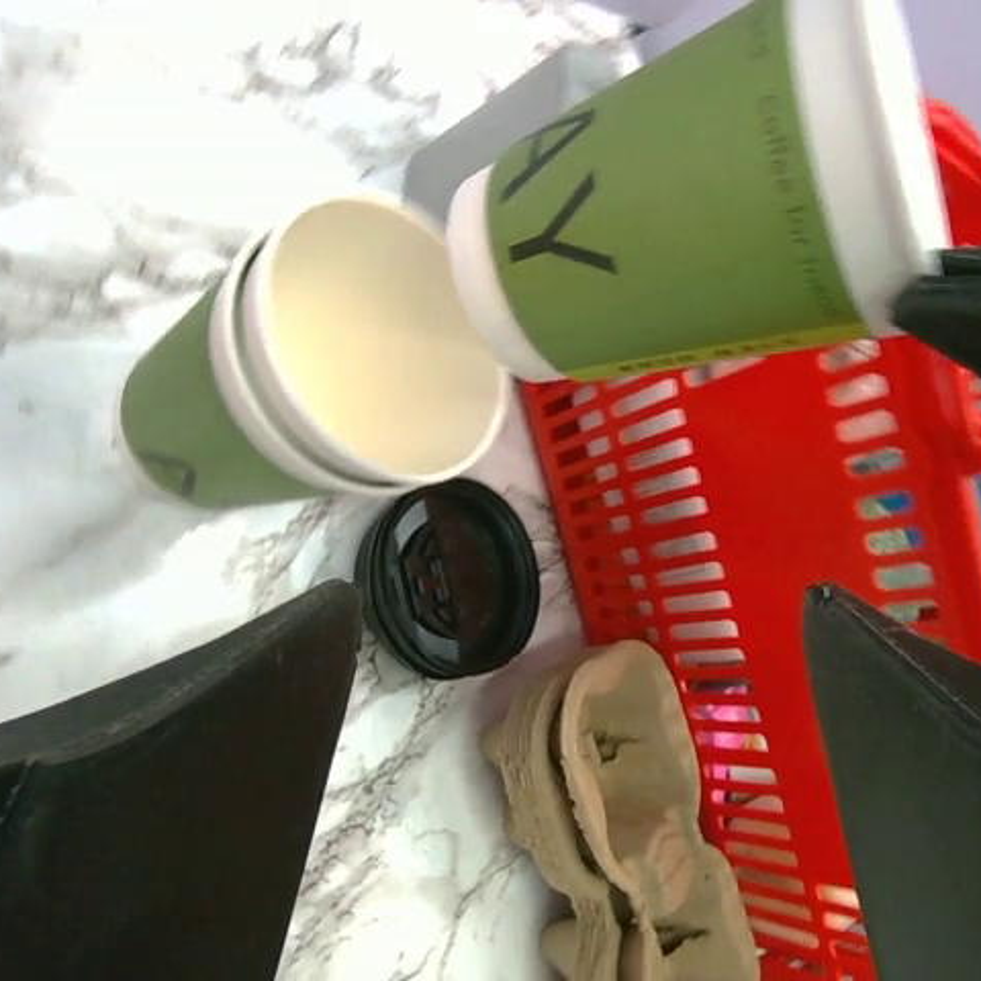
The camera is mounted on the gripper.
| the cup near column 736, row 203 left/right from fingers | Right: 0.031 meters. |
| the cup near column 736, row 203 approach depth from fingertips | 0.067 meters. |
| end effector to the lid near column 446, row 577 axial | 0.130 meters. |
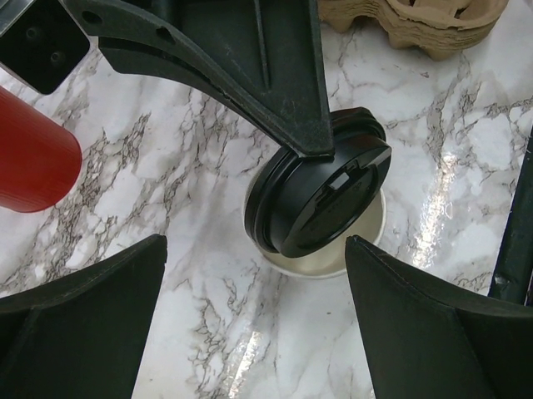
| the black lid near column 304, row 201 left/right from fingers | Right: 0.022 meters. |
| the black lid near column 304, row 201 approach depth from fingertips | 0.009 meters. |
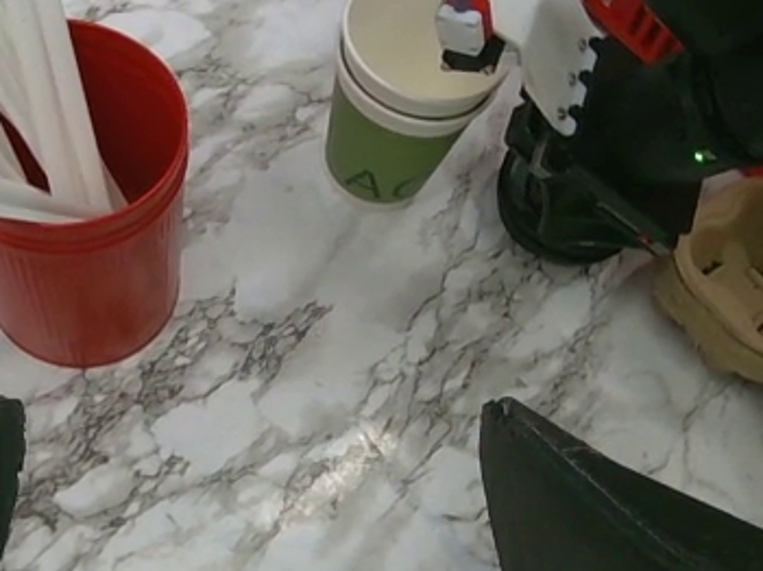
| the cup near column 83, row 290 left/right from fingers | Left: 0.083 meters. |
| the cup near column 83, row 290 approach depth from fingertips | 0.170 meters. |
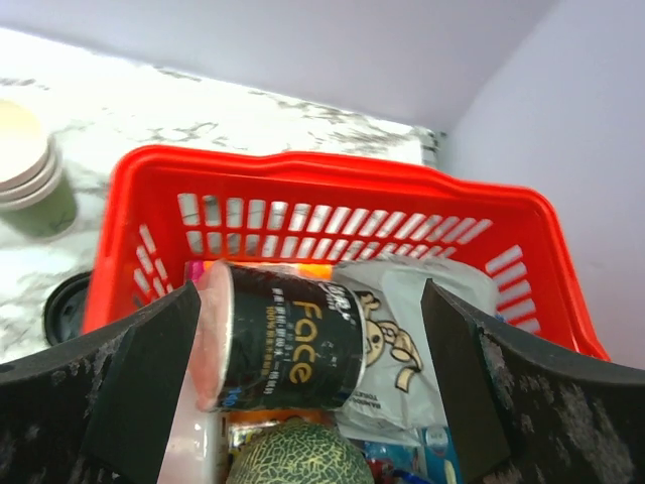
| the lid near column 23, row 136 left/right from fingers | Left: 0.242 meters. |
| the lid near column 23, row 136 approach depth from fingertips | 0.197 meters. |
